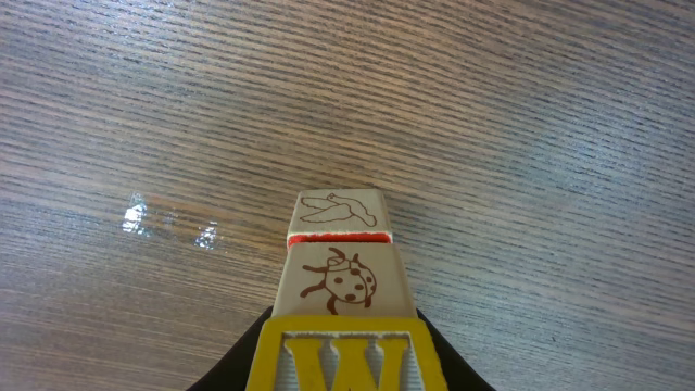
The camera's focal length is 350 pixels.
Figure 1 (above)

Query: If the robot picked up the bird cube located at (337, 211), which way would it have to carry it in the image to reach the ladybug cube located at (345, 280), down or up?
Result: down
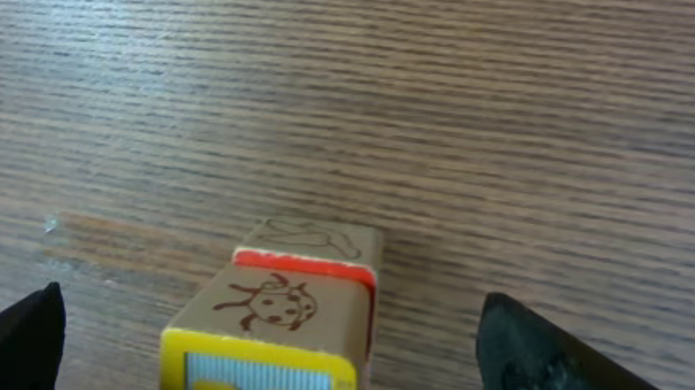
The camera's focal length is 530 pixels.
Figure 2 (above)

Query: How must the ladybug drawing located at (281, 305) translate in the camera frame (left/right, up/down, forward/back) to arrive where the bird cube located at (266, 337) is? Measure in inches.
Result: left 0.1 inches, then down 0.0 inches, then back 0.4 inches
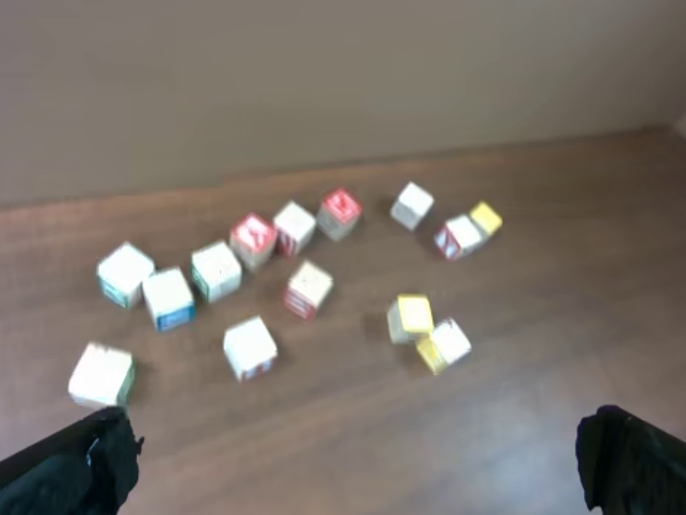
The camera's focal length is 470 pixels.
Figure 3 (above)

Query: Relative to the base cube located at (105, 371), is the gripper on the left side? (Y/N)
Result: N
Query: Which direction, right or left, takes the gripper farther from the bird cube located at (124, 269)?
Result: right
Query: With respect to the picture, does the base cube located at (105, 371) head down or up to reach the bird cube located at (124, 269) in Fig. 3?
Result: up
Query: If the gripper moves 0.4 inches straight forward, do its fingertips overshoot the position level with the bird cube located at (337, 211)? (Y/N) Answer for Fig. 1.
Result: N
